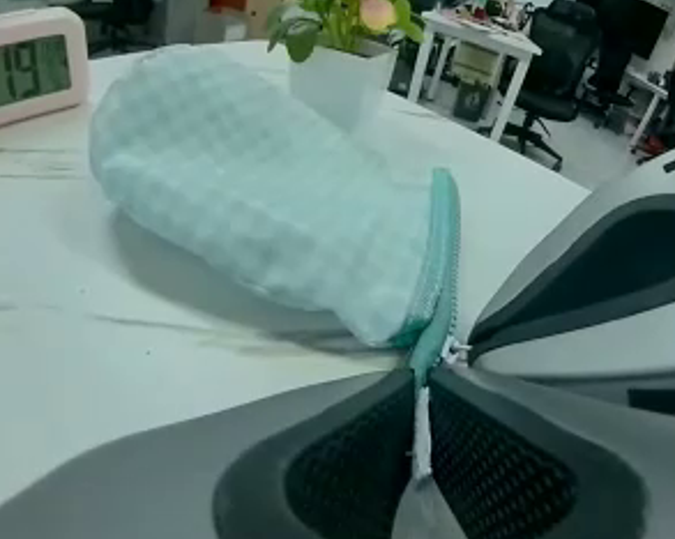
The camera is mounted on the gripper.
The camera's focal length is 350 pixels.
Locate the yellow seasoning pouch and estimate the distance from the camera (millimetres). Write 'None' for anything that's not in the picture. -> None
Distance, the spot at x=452, y=210 to the pouch at x=284, y=217? Tell me briefly. Write 'None' for anything that's not in the picture. -> The distance is about 91 mm.
